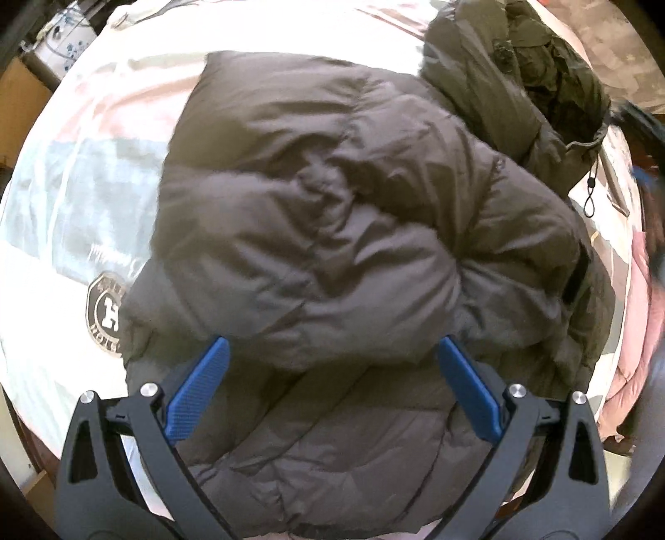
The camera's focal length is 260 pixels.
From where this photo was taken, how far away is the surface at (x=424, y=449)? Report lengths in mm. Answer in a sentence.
From where the picture was taken, the surface at (x=424, y=449) is about 167 mm away.
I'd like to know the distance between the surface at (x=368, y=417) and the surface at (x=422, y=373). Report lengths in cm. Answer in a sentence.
Going straight from the surface at (x=368, y=417) to the surface at (x=422, y=373) covers 5.3 cm.
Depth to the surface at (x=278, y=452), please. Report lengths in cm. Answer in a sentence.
The distance between the lens and the surface at (x=278, y=452) is 13.8 cm.
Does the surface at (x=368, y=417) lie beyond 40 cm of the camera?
no
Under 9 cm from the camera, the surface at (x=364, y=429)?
no
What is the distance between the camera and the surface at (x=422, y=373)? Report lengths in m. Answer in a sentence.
In camera coordinates, the surface at (x=422, y=373) has a depth of 0.177 m.
